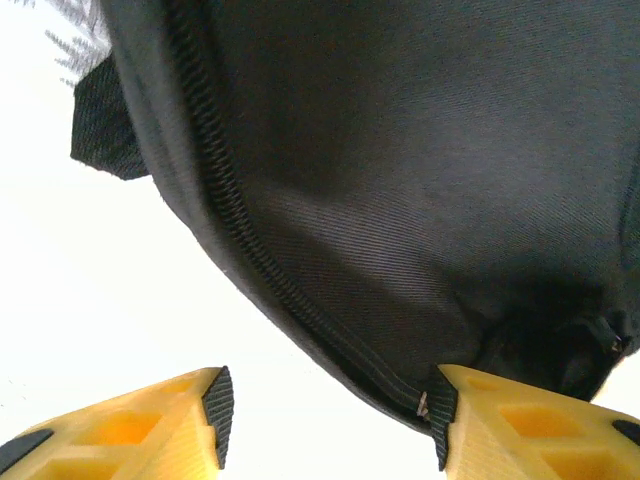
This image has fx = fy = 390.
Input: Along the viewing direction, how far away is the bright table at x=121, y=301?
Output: approx. 17.3 centimetres
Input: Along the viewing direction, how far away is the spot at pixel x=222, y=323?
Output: approx. 19.9 centimetres
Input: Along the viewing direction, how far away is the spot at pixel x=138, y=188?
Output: approx. 16.0 centimetres
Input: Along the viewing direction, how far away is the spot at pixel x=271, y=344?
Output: approx. 21.7 centimetres
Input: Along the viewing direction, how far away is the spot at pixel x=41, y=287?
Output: approx. 15.7 centimetres
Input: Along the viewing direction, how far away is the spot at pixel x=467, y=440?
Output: approx. 7.1 centimetres
